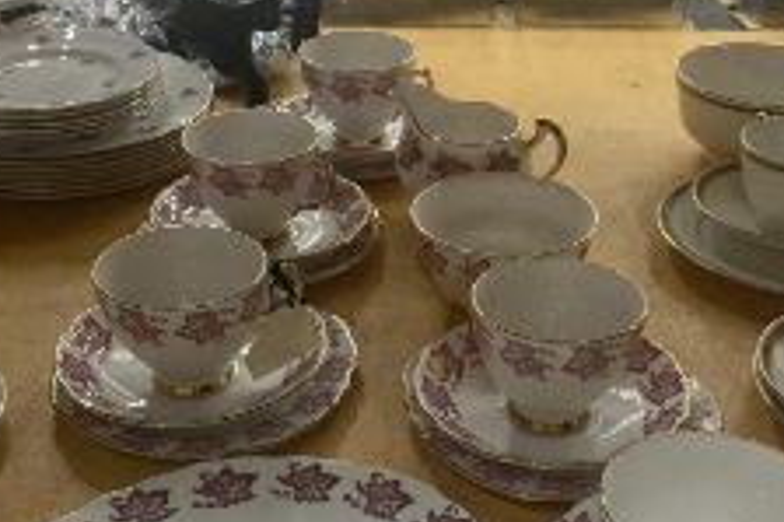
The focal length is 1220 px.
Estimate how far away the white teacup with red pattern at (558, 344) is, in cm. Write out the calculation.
Edge pixels: (470, 315), (648, 315)
Physical size ≈ 10.8 cm
Size in pixels = 648 − 470 = 178 px
Distance from the camera = focal length × physical size / size in pixels = 1220 × 10.8 / 178 = 74.0 cm
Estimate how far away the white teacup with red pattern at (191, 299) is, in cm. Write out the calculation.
Edge pixels: (90, 287), (271, 287)
Physical size ≈ 11.4 cm
Size in pixels = 271 − 90 = 181 px
Distance from the camera = focal length × physical size / size in pixels = 1220 × 11.4 / 181 = 76.8 cm
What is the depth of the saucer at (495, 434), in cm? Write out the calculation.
Edge pixels: (405, 374), (706, 402)
Physical size ≈ 19.0 cm
Size in pixels = √((706 − 405)² + (402 − 374)²) = 302 px
Distance from the camera = focal length × physical size / size in pixels = 1220 × 19.0 / 302 = 76.8 cm
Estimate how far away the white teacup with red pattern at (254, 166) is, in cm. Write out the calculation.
Edge pixels: (186, 164), (328, 164)
Physical size ≈ 10.9 cm
Size in pixels = 328 − 186 = 142 px
Distance from the camera = focal length × physical size / size in pixels = 1220 × 10.9 / 142 = 93.6 cm
